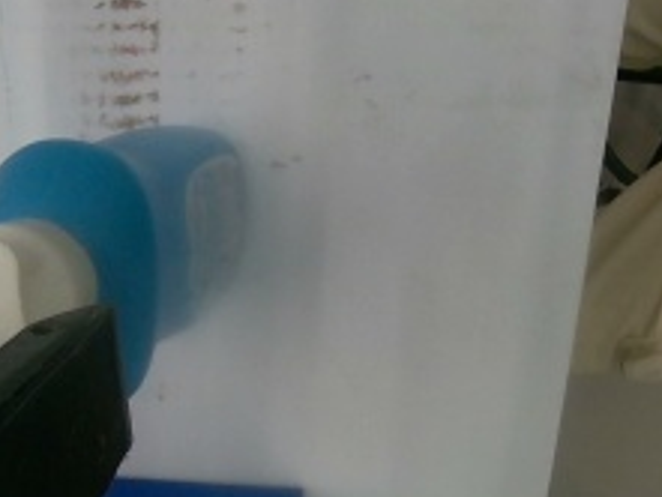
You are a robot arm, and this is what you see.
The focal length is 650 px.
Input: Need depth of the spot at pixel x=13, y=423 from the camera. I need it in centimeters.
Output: 6.8 centimeters
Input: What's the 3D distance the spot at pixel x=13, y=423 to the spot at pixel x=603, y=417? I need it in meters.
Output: 1.146 meters
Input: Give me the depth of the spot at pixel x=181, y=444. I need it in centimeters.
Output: 36.2 centimeters
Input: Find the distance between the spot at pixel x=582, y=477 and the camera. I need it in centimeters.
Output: 108.1 centimeters
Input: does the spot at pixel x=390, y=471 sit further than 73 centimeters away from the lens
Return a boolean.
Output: false
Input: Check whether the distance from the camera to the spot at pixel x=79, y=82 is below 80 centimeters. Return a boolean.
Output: true
